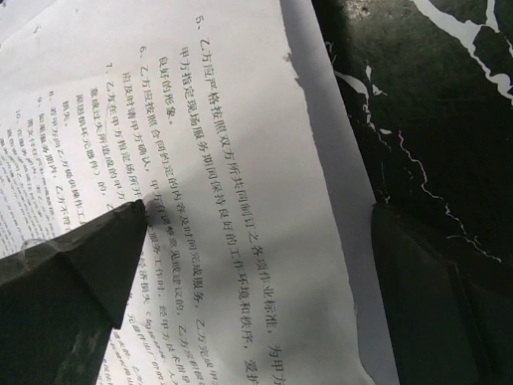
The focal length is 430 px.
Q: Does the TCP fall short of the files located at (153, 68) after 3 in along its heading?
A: no
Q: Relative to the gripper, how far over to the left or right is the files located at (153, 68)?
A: Close to 3.4 cm to the left.
